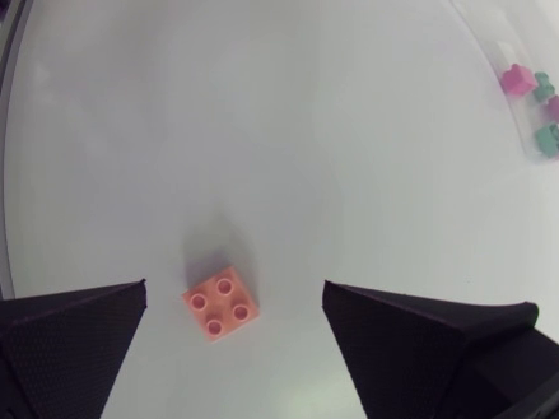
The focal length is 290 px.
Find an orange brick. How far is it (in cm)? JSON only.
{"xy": [219, 301], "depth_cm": 15.0}
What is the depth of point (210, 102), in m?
0.186
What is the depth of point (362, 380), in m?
0.071
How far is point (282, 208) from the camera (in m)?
0.173
